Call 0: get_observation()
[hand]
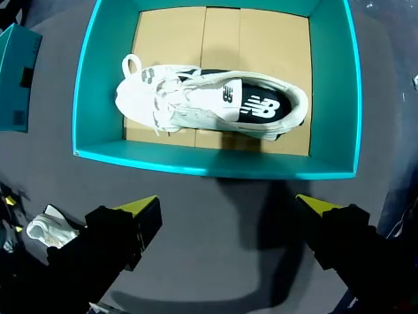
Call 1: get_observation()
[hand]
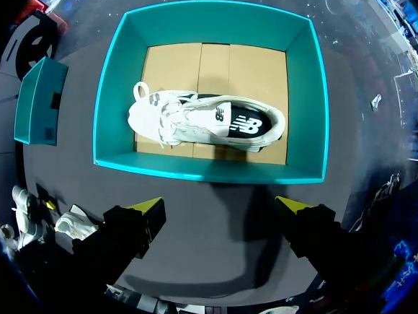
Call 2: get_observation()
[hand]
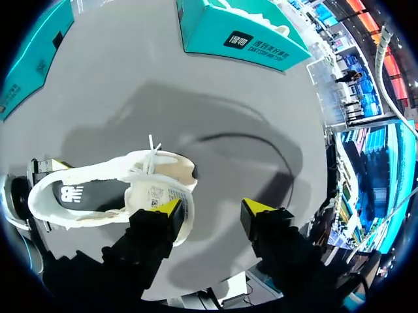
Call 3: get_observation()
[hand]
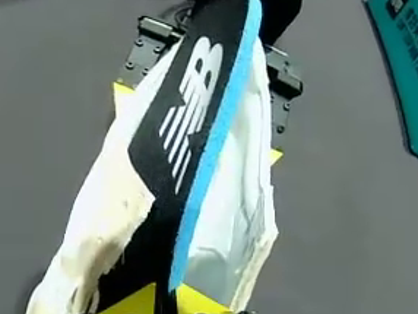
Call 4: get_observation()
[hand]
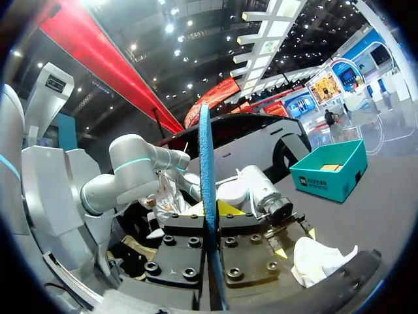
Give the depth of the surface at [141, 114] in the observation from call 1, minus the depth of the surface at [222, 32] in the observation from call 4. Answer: -365.0 centimetres
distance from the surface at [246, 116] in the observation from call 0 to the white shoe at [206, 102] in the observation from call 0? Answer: roughly 7.3 centimetres
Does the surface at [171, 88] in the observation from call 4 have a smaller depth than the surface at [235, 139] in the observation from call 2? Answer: no
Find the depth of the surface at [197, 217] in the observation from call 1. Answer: roughly 34.5 centimetres
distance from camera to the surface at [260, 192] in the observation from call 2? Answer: roughly 31.5 centimetres
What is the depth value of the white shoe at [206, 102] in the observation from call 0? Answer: roughly 22.2 centimetres
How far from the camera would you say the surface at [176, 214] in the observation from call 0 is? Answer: roughly 35.6 centimetres
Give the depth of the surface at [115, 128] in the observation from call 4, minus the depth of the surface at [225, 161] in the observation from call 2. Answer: 487.5 centimetres
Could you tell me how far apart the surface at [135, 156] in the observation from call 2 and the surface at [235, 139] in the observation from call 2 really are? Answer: roughly 20.1 centimetres
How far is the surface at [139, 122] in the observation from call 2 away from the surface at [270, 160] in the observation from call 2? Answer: roughly 31.2 centimetres
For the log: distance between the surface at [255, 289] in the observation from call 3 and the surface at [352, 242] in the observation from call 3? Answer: roughly 10.5 centimetres
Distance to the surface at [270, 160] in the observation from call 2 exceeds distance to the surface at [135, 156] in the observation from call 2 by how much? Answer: roughly 13.6 centimetres
